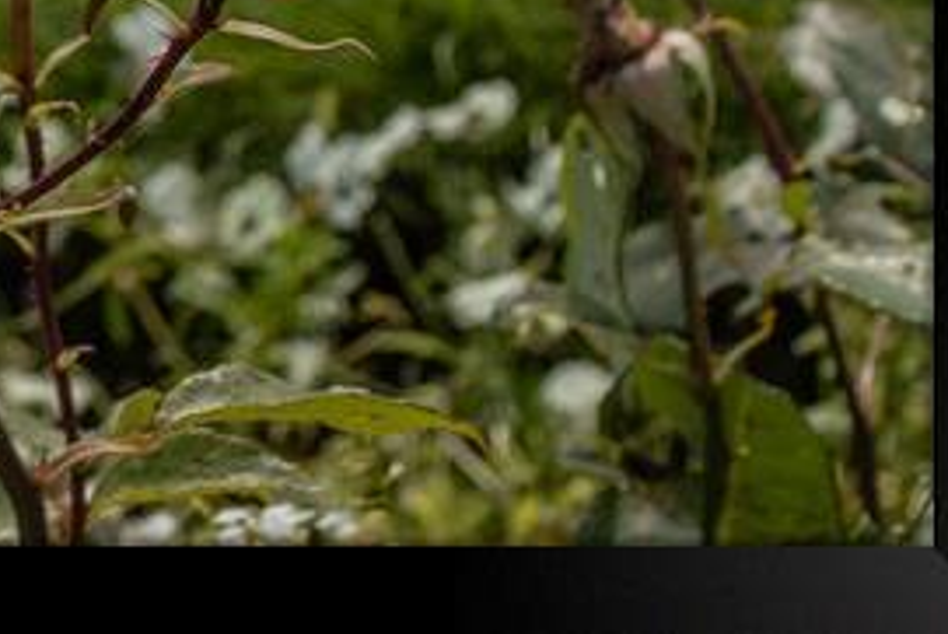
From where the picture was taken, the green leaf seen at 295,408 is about 80 cm away.
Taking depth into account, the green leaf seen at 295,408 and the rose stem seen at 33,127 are 6 cm apart.
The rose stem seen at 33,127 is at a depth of 80 cm.
